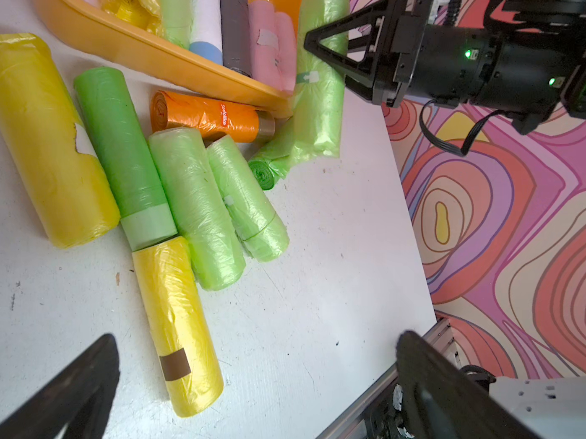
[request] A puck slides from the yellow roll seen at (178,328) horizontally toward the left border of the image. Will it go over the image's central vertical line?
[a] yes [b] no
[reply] b
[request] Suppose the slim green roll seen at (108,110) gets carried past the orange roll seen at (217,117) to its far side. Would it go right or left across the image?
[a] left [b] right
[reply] b
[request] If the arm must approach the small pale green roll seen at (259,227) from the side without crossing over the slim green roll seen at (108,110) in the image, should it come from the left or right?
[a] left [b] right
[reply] b
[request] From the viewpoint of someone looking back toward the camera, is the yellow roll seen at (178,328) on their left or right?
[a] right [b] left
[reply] a
